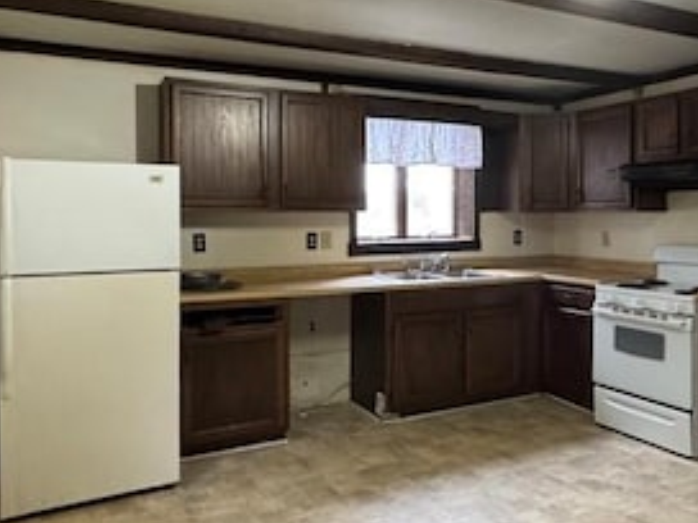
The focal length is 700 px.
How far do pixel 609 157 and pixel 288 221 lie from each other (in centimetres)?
222

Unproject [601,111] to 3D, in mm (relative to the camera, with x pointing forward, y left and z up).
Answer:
(4565, -1776, 1049)

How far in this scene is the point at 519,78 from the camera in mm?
4587

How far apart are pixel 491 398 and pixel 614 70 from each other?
2359 millimetres

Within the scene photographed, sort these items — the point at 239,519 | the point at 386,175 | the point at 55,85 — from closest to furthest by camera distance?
the point at 239,519, the point at 55,85, the point at 386,175

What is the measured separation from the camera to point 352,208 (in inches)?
181

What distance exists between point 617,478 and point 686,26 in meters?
2.25

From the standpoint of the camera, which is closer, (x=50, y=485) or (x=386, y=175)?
(x=50, y=485)

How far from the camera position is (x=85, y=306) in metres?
3.34

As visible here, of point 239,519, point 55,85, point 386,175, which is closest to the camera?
point 239,519

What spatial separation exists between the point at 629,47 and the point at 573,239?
202cm

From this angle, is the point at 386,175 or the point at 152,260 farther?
the point at 386,175

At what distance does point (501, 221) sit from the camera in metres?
5.45

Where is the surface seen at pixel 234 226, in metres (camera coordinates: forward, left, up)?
(4.58, 0.66, 0.23)

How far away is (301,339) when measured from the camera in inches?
186

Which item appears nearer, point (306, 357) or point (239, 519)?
point (239, 519)

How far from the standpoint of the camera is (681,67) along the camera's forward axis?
4.17m

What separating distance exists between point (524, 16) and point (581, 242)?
102 inches

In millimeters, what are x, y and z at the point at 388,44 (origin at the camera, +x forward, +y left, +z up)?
(3841, -250, 1214)

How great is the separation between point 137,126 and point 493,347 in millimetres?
2587

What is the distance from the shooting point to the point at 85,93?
13.7ft

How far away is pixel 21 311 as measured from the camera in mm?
3243

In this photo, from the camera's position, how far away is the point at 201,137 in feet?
13.6
